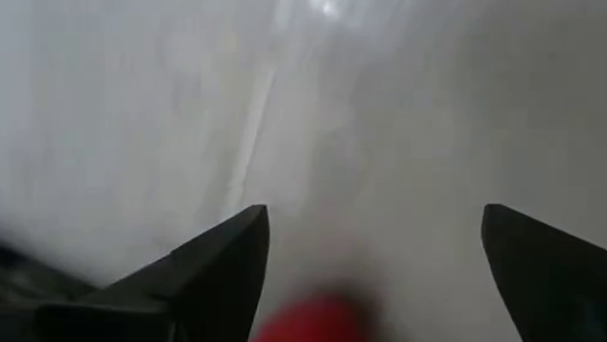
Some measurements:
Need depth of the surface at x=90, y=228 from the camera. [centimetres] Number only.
25.3
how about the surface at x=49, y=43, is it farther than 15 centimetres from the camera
yes
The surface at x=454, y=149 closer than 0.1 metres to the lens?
no
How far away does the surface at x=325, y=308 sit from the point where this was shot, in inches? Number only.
8.4
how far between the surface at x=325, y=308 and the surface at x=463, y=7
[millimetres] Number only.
165
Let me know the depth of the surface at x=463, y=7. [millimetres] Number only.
158
